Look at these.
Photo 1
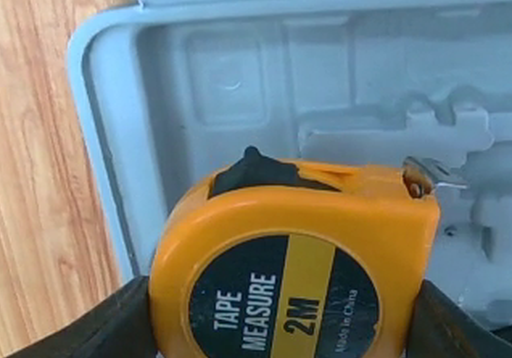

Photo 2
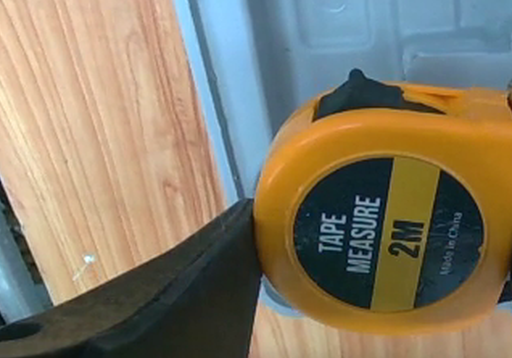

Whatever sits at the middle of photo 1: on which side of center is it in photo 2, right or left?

right

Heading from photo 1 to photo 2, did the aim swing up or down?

down

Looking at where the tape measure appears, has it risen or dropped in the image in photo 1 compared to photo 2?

dropped

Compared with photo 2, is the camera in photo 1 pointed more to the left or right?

right

